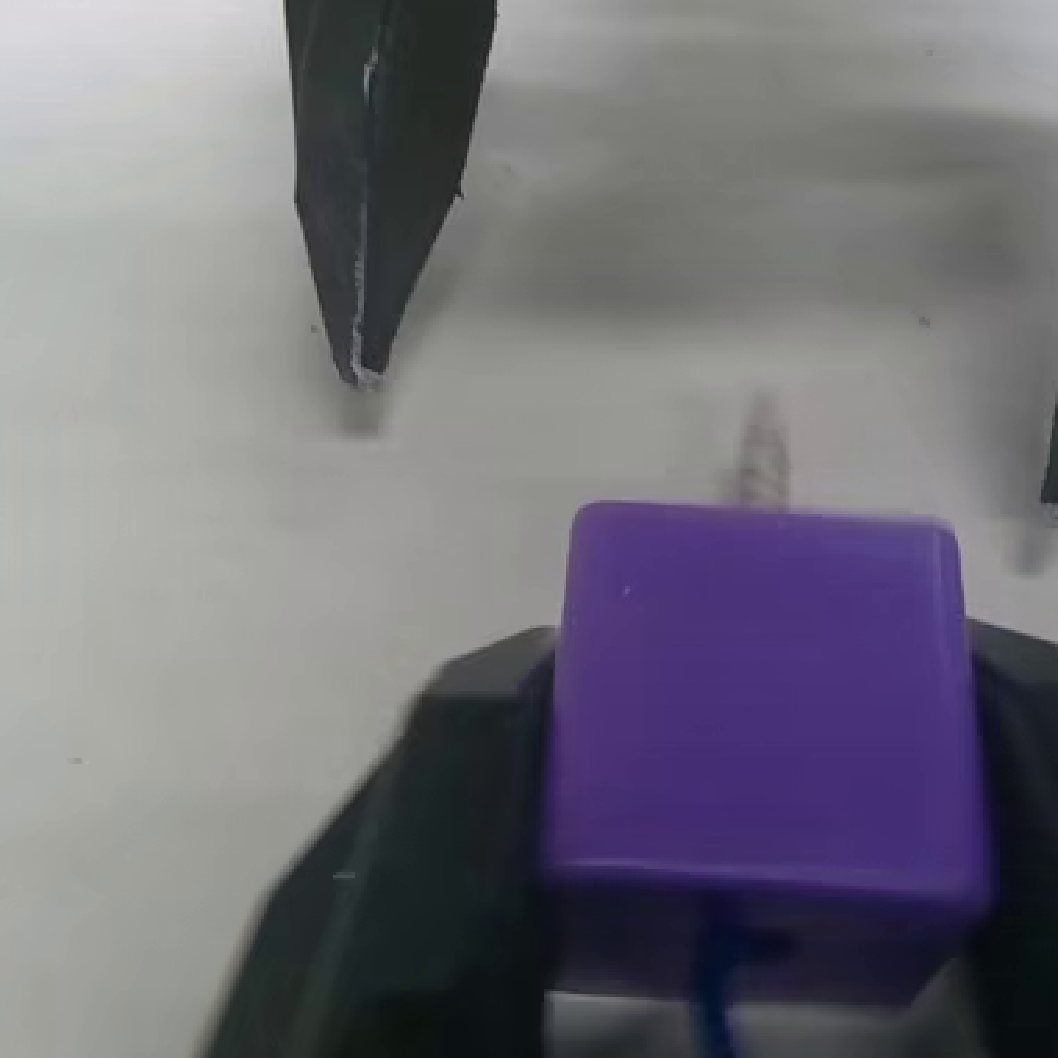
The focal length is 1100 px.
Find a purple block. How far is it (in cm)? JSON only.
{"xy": [765, 712], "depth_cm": 7.5}
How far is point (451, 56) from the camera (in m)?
0.126
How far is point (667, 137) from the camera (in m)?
0.162
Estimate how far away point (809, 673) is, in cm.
7.7
